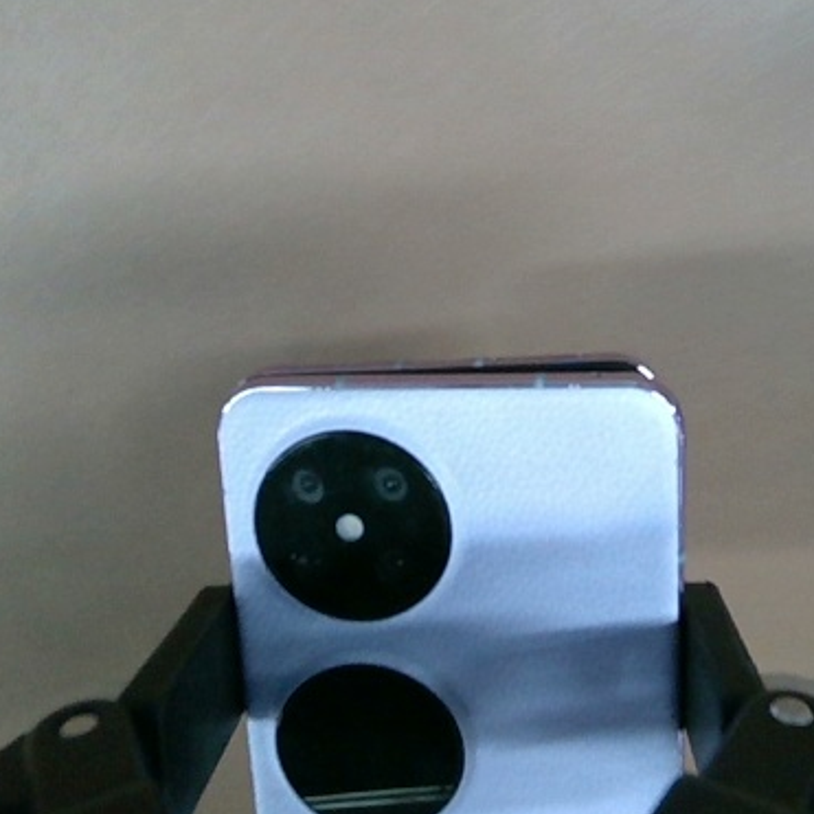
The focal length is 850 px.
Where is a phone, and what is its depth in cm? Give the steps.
Position in the image: (455, 532)
Endpoints: (235, 589), (679, 589)
Apparent size = 679 - 235 = 444 px
Real size ≈ 6.7 cm
Depth = focal length * real size / apparent size = 850 * 6.7 / 444 = 12.8 cm
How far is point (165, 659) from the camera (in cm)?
12.5
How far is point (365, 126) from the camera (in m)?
0.221
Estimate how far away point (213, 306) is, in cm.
23.1
